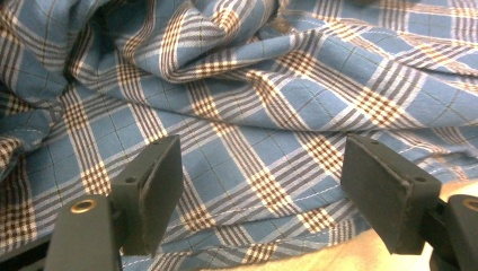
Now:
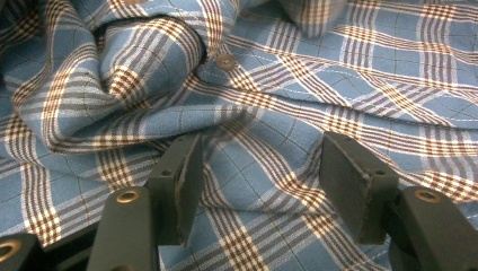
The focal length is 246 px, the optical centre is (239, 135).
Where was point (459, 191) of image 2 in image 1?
out of view
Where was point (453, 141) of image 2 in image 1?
out of view
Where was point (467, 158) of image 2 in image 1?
out of view
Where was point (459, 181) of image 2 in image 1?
out of view
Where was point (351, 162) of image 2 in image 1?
on the gripper
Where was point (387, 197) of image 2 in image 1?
on the gripper
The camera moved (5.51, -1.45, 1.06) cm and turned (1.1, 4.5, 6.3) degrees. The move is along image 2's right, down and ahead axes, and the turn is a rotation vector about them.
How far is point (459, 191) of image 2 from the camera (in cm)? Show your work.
Same point in image 1: out of view, so can't triangulate
Depth by eye ≈ 9.2 cm
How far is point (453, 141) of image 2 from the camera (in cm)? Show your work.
Same point in image 1: out of view, so can't triangulate
Depth by eye ≈ 10.5 cm
